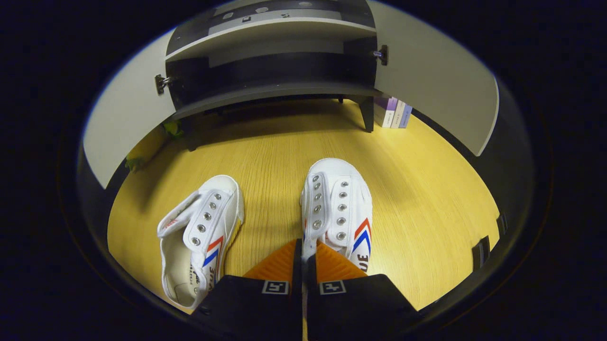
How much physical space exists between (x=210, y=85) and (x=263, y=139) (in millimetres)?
368

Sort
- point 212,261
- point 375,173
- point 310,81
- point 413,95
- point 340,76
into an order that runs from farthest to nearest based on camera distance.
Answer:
point 340,76
point 310,81
point 375,173
point 413,95
point 212,261

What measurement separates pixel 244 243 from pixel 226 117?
469mm

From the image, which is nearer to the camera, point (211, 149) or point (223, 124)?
point (211, 149)

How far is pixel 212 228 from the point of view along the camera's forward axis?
12.7cm

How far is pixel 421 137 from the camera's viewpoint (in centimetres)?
35.3

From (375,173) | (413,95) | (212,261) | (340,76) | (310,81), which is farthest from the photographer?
(340,76)

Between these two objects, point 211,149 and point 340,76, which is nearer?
point 211,149

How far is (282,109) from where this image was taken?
17.99 inches

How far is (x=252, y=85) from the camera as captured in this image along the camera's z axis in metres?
0.304

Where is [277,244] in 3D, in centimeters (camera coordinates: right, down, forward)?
(-3.4, 10.1, 17.1)

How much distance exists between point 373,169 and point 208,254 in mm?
289

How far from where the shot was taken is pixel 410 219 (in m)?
0.182

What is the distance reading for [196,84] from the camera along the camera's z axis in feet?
0.935

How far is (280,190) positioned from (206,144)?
27.0 cm

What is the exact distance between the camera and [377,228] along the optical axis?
0.592 feet

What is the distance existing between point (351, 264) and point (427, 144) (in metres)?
0.442

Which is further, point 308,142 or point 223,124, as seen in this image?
point 223,124

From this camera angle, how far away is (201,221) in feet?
0.397

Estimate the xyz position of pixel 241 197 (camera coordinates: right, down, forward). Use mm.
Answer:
(-88, 36, 196)

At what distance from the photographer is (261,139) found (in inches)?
12.99

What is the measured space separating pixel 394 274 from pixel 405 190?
162 mm

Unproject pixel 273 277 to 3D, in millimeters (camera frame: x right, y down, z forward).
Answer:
(-20, 77, 76)
